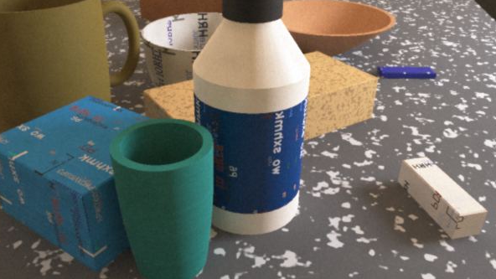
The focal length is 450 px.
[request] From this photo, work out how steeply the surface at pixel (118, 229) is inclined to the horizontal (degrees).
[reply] 90
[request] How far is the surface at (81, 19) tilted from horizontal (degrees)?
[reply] 90
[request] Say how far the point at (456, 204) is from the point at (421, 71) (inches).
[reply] 9.1
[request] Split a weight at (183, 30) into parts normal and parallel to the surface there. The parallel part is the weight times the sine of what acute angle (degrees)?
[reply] 86
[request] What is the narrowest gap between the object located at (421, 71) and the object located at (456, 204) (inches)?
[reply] 6.8
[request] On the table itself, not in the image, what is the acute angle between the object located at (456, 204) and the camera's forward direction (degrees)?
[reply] 16
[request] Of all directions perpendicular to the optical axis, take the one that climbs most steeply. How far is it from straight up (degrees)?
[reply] 31
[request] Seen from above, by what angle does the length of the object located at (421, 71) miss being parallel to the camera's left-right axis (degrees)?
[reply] 0
